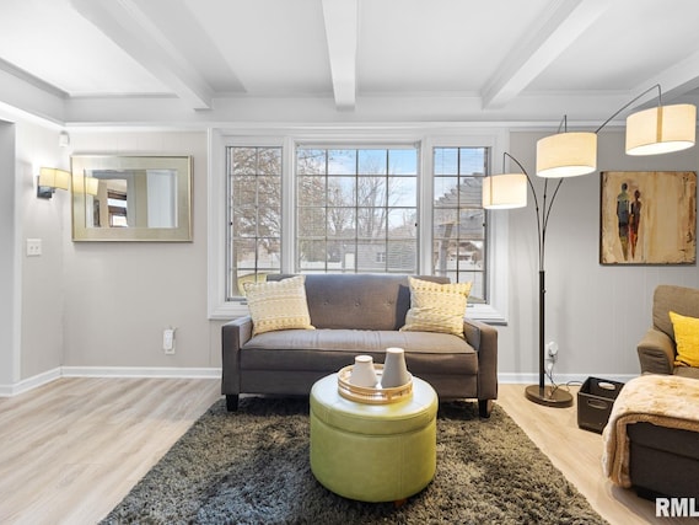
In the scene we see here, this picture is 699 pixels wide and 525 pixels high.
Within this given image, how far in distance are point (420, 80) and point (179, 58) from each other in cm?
180

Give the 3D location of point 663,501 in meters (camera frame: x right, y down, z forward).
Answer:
(1.37, 1.04, 1.71)

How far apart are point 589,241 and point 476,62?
1.78 meters

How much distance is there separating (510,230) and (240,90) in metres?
2.61

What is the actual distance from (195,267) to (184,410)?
1.25 meters

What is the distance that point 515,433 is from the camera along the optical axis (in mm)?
2333

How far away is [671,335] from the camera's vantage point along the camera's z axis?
2564 millimetres

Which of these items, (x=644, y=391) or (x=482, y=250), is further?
(x=482, y=250)

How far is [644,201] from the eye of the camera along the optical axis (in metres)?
3.27

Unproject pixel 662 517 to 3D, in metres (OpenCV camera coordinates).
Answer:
(1.33, 1.08, 1.67)

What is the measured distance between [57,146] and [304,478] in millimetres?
3423

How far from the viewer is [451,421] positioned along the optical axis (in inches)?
98.8

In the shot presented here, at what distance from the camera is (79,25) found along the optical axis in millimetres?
2264

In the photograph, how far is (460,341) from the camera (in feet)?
8.71

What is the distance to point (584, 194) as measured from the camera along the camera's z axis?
131 inches

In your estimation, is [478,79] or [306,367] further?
[478,79]

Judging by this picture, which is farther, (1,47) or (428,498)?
(1,47)

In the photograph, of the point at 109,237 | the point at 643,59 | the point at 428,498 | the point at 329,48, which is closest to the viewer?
the point at 428,498

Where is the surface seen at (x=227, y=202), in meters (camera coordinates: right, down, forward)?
(-1.10, -0.55, 3.49)

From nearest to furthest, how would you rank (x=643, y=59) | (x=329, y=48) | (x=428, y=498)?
(x=428, y=498)
(x=329, y=48)
(x=643, y=59)

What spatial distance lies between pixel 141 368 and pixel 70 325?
0.74 meters

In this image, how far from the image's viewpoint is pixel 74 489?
1764mm

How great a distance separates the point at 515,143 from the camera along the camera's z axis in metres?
3.36
